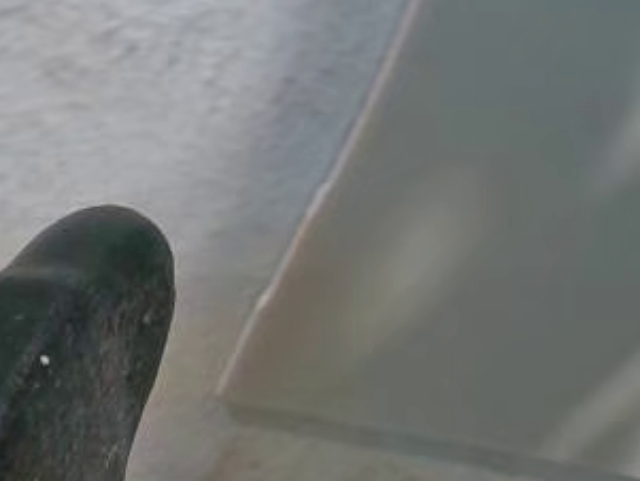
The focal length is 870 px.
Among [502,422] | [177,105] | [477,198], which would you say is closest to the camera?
[177,105]

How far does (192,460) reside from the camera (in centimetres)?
21.4

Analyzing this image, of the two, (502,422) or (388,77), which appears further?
(502,422)

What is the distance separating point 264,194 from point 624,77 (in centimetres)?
8.4

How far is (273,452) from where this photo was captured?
0.719ft

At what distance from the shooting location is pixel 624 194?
203 millimetres

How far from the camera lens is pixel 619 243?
0.691 feet

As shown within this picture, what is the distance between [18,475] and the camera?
6.5 cm

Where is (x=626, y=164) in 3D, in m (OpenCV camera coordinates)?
(0.073, -0.018, 0.199)

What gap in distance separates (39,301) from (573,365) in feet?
0.59

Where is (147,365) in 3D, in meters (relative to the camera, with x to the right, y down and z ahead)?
(-0.019, 0.014, 0.098)

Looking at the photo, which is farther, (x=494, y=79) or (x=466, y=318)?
(x=466, y=318)

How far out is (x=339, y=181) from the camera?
18.4 cm

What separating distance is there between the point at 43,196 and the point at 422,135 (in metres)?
0.08

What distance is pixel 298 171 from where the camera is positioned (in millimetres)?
181

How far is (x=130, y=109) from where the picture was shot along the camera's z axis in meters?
0.17

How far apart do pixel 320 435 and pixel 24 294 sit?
152mm

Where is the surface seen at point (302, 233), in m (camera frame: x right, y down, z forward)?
(-0.003, -0.002, 0.188)

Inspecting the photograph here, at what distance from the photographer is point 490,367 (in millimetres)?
222

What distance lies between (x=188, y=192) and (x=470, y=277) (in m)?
0.07

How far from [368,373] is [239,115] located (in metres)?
0.07

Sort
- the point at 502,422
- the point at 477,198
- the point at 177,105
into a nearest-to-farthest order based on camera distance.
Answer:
the point at 177,105 → the point at 477,198 → the point at 502,422

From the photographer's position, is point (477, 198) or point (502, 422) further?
point (502, 422)
